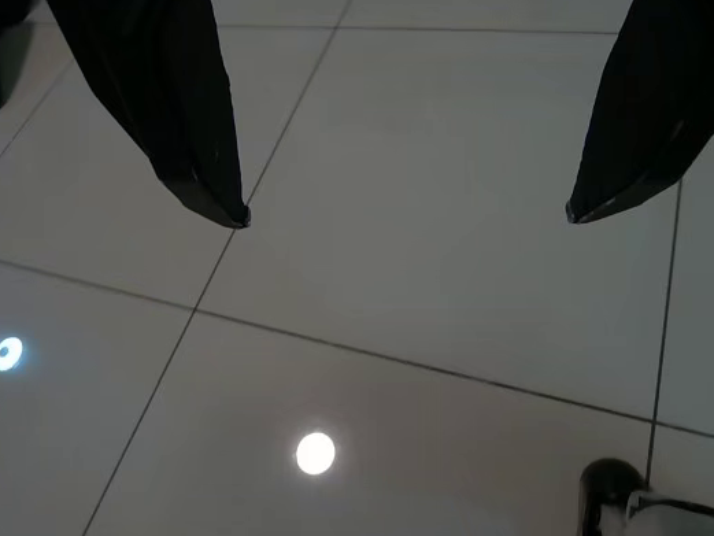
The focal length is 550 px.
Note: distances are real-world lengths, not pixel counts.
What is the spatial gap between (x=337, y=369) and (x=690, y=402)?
38.1cm

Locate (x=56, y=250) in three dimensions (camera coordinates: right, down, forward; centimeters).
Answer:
(-48.0, -2.8, 86.6)

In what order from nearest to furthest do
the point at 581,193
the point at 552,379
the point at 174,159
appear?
the point at 174,159 → the point at 581,193 → the point at 552,379

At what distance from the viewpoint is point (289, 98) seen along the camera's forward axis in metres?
0.914

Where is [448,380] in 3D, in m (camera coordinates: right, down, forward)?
(0.103, 0.127, 0.607)

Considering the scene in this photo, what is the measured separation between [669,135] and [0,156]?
123.5 centimetres

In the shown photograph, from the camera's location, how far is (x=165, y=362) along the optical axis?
2.324 ft

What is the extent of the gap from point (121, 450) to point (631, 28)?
71.2cm

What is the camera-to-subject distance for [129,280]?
2.614 ft

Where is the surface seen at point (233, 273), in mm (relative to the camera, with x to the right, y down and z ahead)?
(-172, 8, 759)

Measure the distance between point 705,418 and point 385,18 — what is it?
790mm

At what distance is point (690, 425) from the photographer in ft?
1.763

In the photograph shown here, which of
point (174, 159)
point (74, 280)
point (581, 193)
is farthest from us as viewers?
point (74, 280)

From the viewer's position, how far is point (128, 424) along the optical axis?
2.214ft

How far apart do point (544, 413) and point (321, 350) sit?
0.267 m

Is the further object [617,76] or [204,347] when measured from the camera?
[204,347]

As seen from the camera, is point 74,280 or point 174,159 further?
point 74,280

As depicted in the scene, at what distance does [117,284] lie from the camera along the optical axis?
798mm

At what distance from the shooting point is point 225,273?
76.2cm

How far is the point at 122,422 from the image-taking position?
0.677m

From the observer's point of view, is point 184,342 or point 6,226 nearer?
point 184,342

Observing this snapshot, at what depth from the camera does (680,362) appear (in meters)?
0.570

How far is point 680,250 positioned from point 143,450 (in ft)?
2.255
